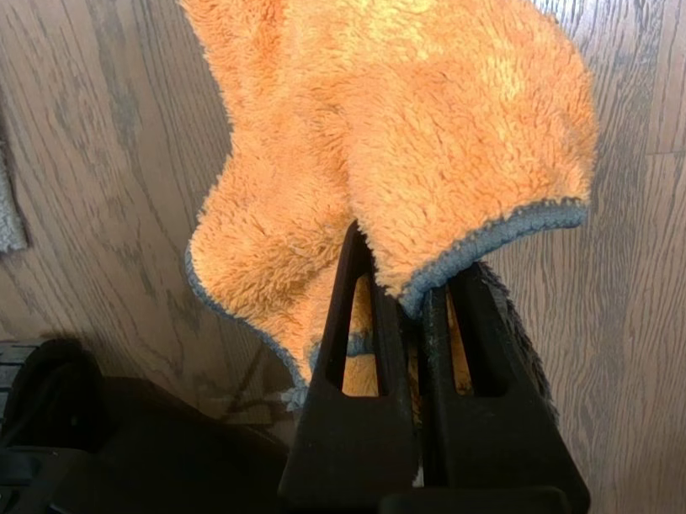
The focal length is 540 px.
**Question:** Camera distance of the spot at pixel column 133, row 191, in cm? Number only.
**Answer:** 47.9

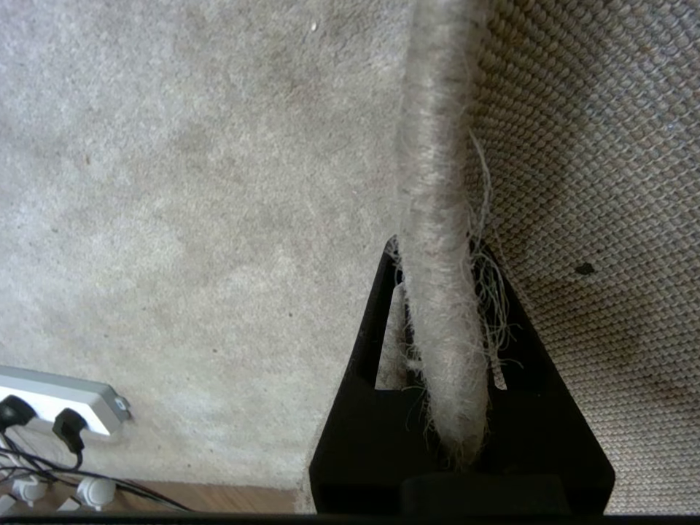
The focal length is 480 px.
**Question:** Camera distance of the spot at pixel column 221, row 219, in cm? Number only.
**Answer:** 34.8

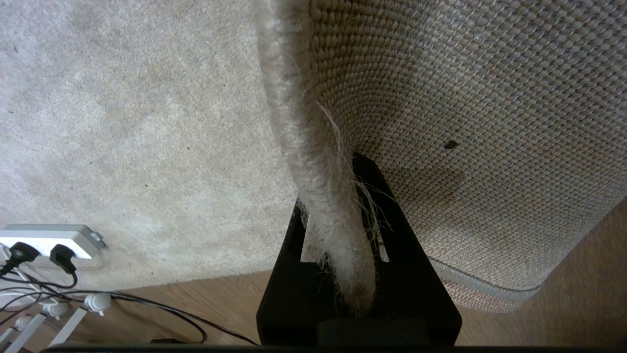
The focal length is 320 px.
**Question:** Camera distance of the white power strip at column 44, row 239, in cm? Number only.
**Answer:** 53.0

